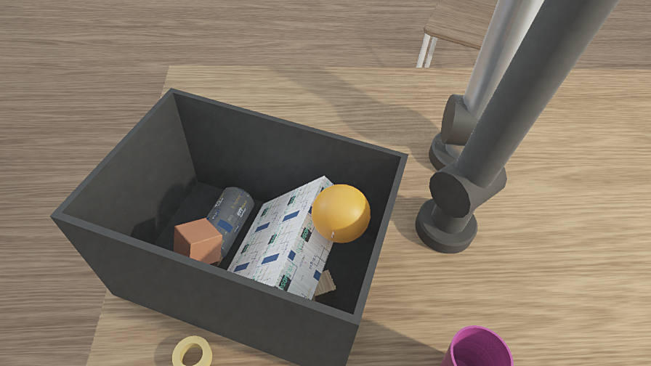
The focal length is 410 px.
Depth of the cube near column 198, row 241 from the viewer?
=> By my estimate, the cube near column 198, row 241 is 0.582 m from the camera.
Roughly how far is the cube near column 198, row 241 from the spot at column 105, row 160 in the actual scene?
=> The spot at column 105, row 160 lies at a distance from the cube near column 198, row 241 of about 0.162 m.
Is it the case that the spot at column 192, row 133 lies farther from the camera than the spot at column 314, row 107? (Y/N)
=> N
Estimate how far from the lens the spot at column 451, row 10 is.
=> The camera's distance to the spot at column 451, row 10 comes out to 2.121 m.
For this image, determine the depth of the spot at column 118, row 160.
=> The range from the camera to the spot at column 118, row 160 is 0.562 m.
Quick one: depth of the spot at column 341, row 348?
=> The spot at column 341, row 348 appears at a camera distance of 0.495 m.
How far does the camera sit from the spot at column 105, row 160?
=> The z-distance from the camera to the spot at column 105, row 160 is 0.546 m.
